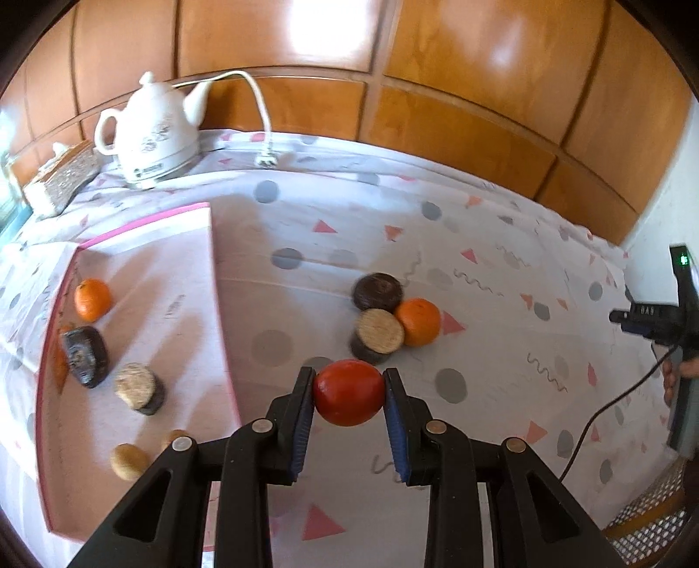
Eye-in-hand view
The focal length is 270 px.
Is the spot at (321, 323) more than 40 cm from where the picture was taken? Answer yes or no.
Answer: no
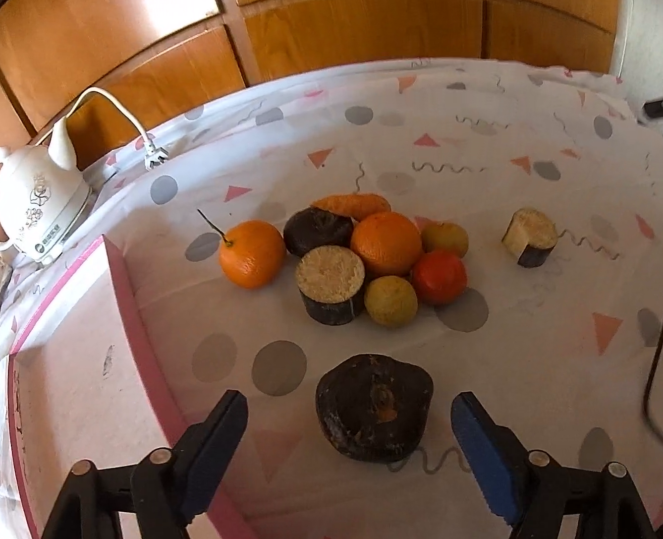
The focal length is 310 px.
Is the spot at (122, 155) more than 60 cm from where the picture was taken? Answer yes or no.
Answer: no
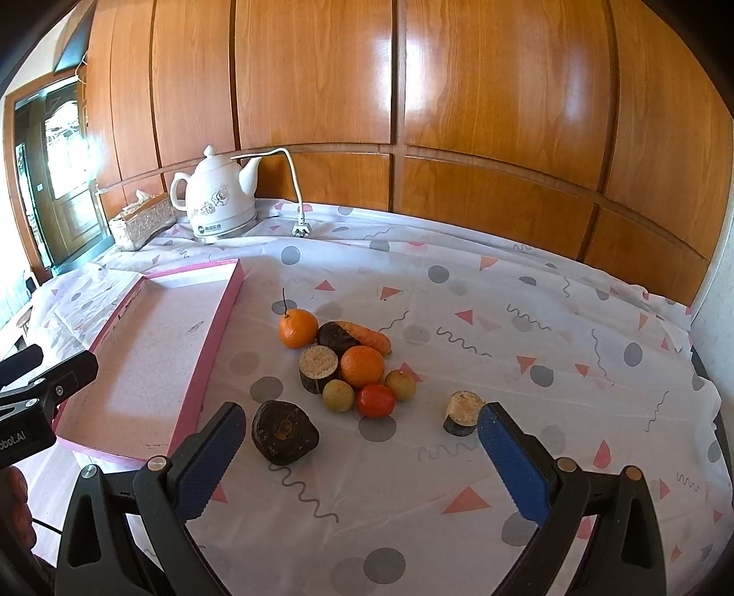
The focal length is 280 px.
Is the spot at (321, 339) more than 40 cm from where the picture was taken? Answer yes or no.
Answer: no
